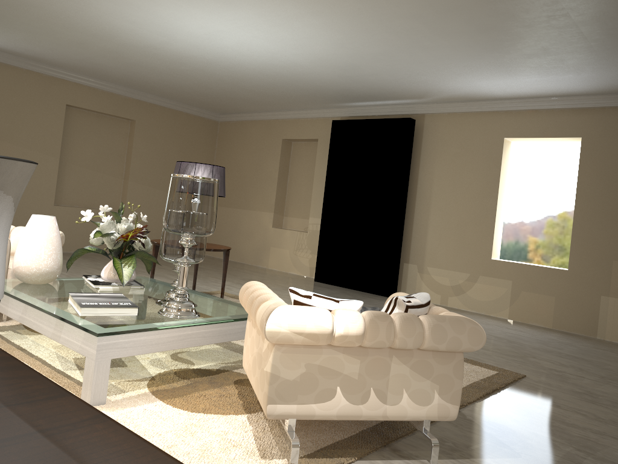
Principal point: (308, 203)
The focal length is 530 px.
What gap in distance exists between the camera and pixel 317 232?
7.41 m

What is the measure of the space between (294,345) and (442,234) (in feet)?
15.3

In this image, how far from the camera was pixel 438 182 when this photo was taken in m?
6.32

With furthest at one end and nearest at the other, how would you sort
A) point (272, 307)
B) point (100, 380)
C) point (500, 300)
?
point (500, 300) → point (100, 380) → point (272, 307)

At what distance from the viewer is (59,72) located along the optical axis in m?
6.86

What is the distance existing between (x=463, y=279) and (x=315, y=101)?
2958mm

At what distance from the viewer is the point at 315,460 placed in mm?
1901

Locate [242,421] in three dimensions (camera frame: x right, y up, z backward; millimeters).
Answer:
(-268, -877, -2151)

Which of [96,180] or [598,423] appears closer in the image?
[598,423]

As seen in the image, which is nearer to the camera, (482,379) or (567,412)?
(567,412)

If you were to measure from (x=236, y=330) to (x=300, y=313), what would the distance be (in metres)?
0.98

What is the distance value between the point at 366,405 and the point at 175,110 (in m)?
7.10

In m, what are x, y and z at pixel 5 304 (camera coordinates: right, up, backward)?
(-1.54, -0.51, -2.71)

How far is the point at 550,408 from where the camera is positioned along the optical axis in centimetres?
282

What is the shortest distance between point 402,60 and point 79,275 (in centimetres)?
380

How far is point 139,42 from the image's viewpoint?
17.4 ft

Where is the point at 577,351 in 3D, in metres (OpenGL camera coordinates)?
(2.21, -1.22, -4.40)

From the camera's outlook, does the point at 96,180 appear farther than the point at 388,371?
Yes

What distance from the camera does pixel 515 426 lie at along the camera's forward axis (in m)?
2.50

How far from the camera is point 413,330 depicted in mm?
1914

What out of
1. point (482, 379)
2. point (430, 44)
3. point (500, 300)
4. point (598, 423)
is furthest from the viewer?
point (500, 300)

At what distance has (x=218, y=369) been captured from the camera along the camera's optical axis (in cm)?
280

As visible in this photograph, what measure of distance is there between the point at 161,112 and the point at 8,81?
2.17 meters
